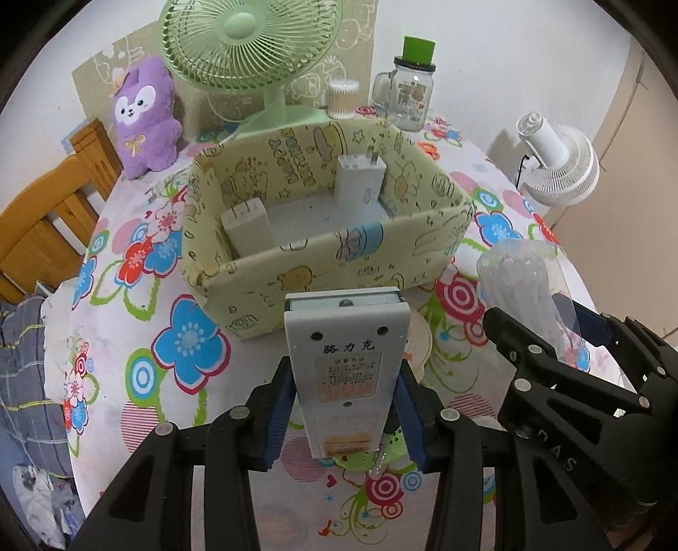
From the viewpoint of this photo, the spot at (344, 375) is 98 millimeters away.
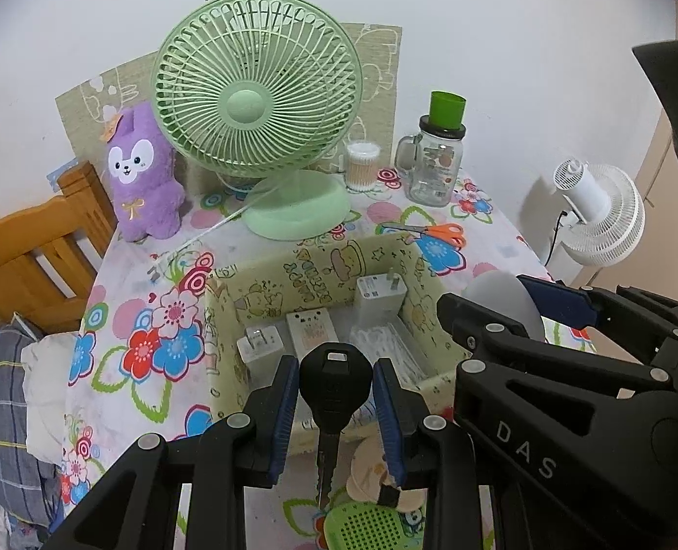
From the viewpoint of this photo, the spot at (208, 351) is 197 millimeters away.
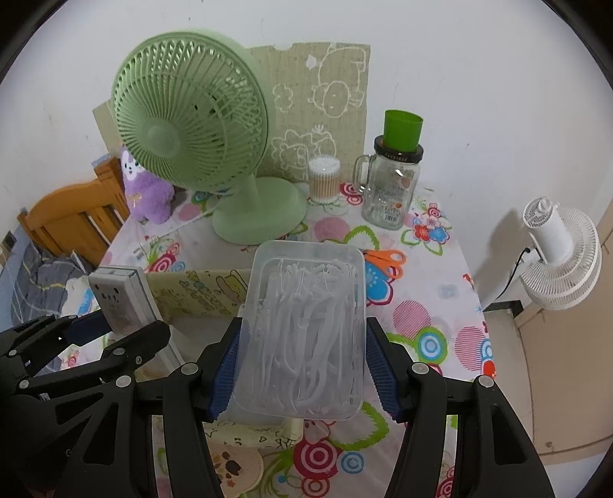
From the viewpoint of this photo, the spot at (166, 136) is 181 millimeters away.
